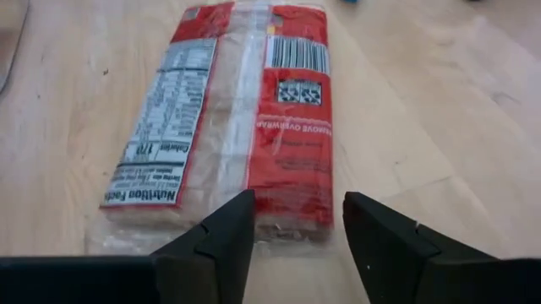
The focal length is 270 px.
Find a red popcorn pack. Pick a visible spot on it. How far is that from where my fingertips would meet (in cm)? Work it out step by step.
Where the fingertips would meet: pixel (298, 199), depth ≈ 10.9 cm
Red popcorn pack: pixel (232, 135), depth ≈ 12.8 cm
Ahead = object depth - fingertip depth = 12.8 - 10.9 = 1.9 cm
Right of the fingertips ≈ -2.9 cm
Down from the fingertips ≈ -2.7 cm
Straight-line distance = √(ahead² + right² + down²) = √(1.9² + (-2.9)² + (-2.7)²) = 4.4 cm
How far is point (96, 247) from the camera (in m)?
0.118
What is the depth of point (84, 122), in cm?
15.8
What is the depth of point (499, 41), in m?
0.174
